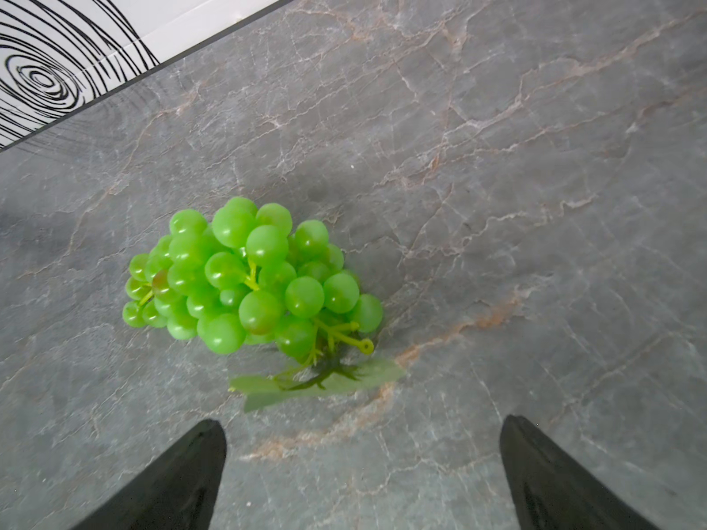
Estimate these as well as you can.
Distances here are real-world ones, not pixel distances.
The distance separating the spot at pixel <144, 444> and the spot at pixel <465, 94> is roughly 29.6 centimeters.
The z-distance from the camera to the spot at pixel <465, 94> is 17.8 centimeters.
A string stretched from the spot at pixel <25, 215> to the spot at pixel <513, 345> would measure 48.1 centimeters.
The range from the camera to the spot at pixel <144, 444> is 20.3 centimeters.
